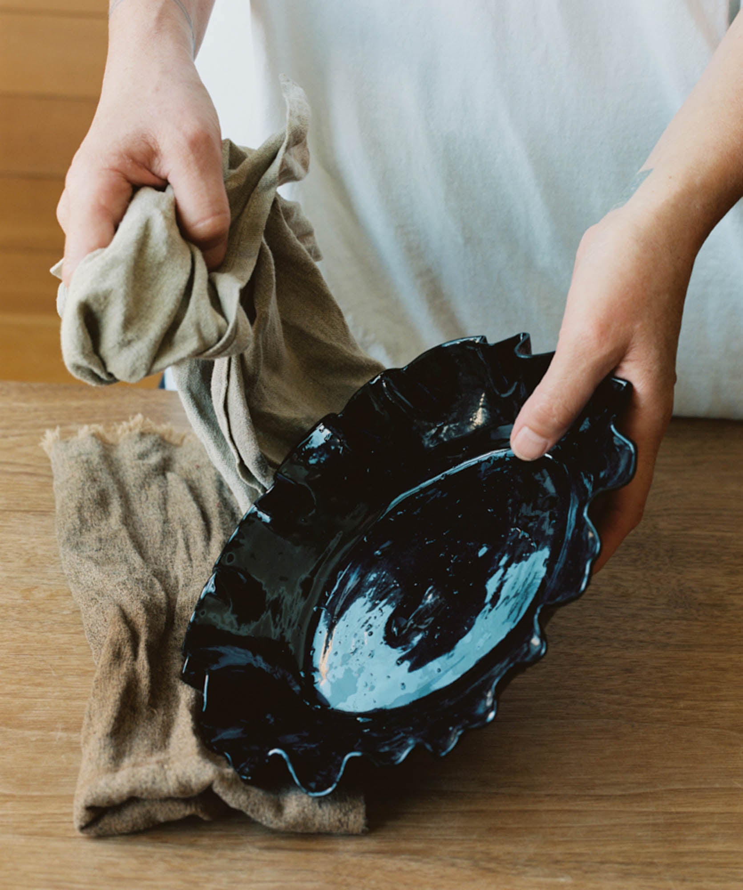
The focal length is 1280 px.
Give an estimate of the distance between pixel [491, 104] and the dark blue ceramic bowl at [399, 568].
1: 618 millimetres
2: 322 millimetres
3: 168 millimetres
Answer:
2: 322 millimetres
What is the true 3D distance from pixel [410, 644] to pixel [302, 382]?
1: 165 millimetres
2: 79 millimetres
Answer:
1: 165 millimetres
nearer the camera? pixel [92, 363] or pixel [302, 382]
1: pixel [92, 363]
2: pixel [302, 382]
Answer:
1: pixel [92, 363]
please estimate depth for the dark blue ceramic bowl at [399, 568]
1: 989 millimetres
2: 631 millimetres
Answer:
2: 631 millimetres
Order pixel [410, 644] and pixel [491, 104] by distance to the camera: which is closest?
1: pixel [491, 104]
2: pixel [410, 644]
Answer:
2: pixel [410, 644]
